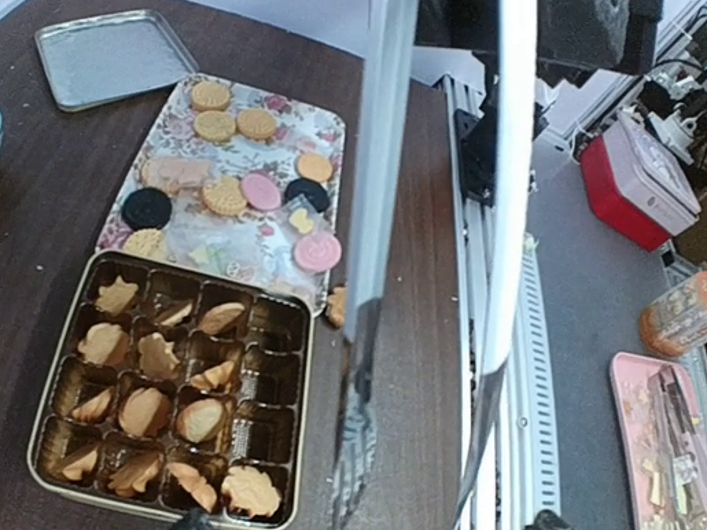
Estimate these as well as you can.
Q: How distant is the spot at (456, 102) from the spot at (449, 346) (metres)? A rough figure will do.
A: 0.46m
Q: What depth would a depth sensor at the camera report for the spot at (181, 372) (metres)? A rough figure will do.
A: 0.30m
Q: Which one's further back, the spot at (449, 346) or the spot at (92, 516)?
A: the spot at (449, 346)
Q: Depth-wise, the spot at (247, 28) or the spot at (305, 304): which comes first?
A: the spot at (305, 304)
Q: If you measured from the camera, would the spot at (371, 490) or the spot at (456, 102) be closer?
A: the spot at (371, 490)
